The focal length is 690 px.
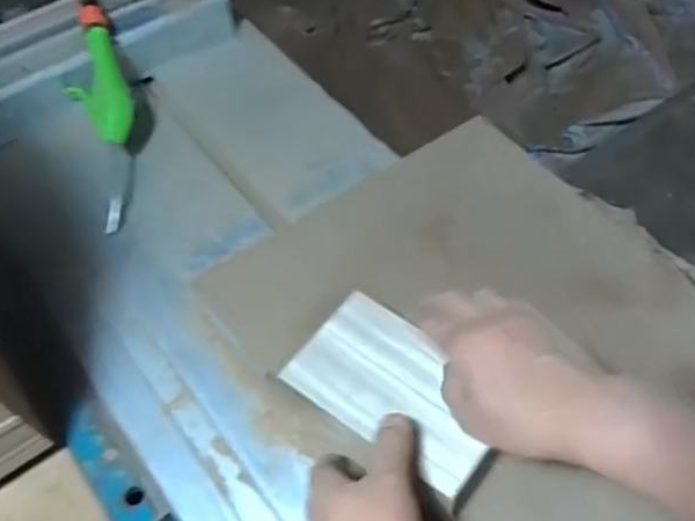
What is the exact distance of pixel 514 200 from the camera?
0.696m

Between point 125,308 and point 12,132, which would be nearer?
point 125,308

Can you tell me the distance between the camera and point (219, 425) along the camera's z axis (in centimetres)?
58.5

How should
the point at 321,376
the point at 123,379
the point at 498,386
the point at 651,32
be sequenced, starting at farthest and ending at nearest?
1. the point at 651,32
2. the point at 123,379
3. the point at 321,376
4. the point at 498,386

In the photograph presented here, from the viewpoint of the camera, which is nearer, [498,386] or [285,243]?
[498,386]

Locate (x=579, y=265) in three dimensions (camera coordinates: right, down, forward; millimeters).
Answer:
(222, 5, 649)

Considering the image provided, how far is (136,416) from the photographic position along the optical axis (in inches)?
23.32

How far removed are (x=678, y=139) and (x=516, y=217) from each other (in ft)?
0.697

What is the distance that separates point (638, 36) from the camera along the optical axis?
1.760m

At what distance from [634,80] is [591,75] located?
8.37 inches

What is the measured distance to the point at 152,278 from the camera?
2.213 ft

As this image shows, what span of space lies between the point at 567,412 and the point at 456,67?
1.880 m

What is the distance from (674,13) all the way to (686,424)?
1.927 metres

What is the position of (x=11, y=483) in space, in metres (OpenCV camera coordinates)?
(-0.265, 0.177, 0.560)

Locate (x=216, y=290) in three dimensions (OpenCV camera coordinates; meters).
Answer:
(-0.124, 0.029, 0.669)

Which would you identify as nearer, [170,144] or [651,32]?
[170,144]

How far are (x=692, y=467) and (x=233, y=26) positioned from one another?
747 millimetres

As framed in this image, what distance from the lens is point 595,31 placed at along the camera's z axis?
1.852m

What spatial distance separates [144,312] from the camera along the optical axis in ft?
2.136

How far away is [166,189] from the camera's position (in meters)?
0.739

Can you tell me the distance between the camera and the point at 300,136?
0.782m

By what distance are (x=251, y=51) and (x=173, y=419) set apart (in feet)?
1.568

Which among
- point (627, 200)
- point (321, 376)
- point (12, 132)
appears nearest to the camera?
point (321, 376)
